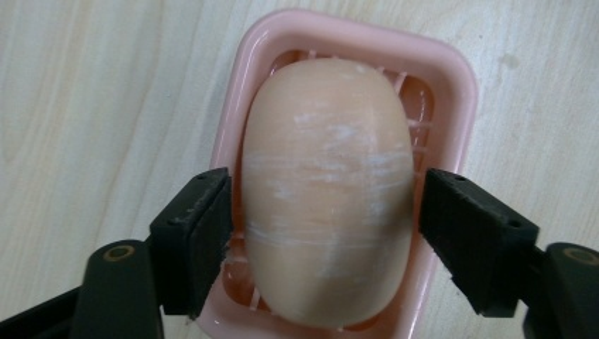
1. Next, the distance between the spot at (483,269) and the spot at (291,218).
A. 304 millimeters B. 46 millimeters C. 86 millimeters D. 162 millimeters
B. 46 millimeters
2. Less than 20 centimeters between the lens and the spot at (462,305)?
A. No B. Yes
B. Yes
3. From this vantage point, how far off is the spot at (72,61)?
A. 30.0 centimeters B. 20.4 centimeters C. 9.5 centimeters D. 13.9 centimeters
D. 13.9 centimeters
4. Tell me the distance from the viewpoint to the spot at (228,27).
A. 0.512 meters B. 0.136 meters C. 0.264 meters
B. 0.136 meters
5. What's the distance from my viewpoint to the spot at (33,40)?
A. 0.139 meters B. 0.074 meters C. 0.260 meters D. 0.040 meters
A. 0.139 meters
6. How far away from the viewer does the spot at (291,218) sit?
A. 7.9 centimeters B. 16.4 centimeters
A. 7.9 centimeters
